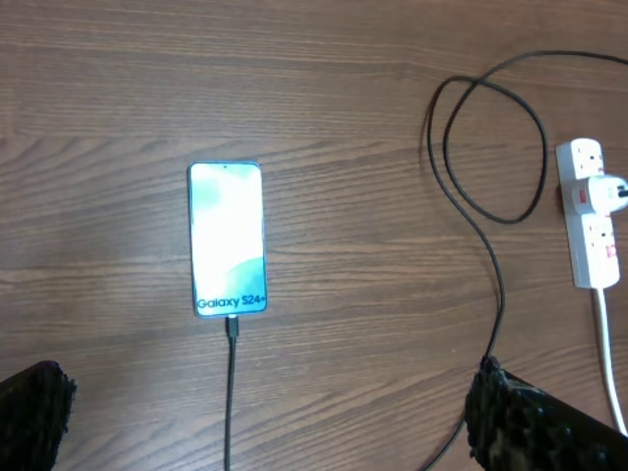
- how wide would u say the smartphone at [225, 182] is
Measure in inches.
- The span of the smartphone at [225, 182] from edge to edge is 3.0 inches.
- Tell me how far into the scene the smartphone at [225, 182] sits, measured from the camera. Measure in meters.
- From the viewpoint of this photo, the smartphone at [225, 182] is 0.447 meters away.
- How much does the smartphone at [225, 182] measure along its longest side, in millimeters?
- The maximum extent of the smartphone at [225, 182] is roughly 158 millimeters.
